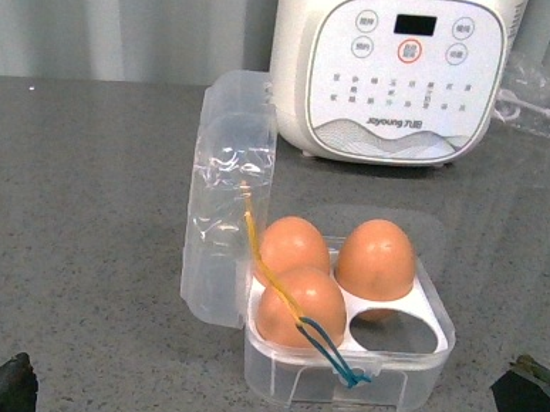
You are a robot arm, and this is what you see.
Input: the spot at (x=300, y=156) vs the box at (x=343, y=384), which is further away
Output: spot at (x=300, y=156)
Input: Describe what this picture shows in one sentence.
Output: An open clear plastic container holding three brown eggs, with a yellow and blue string across it, sits on a speckled grey counter in front of a white Joyoung kitchen appliance.
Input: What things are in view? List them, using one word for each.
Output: Eggs, container, appliance, string, counter, gripper
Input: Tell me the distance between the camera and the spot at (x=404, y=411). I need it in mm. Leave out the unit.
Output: 278
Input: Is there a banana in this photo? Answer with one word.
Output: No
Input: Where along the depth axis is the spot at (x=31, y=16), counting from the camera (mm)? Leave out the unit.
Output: 706
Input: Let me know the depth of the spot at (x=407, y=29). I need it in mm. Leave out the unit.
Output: 469
